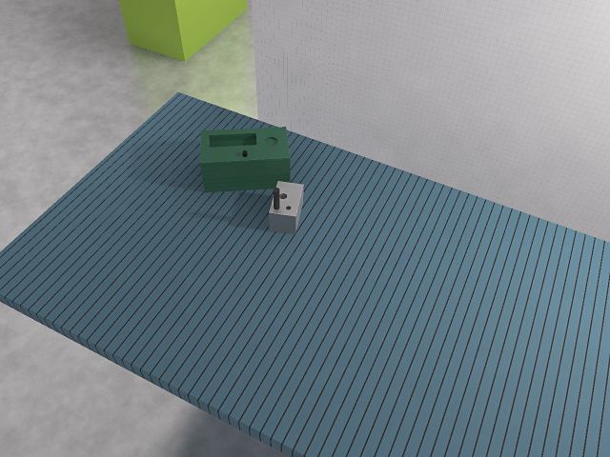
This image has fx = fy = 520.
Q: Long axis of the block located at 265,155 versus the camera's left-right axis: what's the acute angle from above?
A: 6°
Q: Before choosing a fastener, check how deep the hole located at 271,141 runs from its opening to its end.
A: 4 mm
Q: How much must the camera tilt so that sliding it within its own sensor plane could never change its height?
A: 40°
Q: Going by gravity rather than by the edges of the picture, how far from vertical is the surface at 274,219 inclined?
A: 0°
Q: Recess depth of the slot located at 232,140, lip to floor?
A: 13 mm
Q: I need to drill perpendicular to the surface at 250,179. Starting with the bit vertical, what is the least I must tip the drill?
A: 90°
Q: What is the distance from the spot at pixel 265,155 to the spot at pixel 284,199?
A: 82 mm
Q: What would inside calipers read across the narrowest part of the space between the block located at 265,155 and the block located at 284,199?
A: 25 mm
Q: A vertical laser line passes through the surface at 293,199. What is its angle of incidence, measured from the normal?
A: 0°
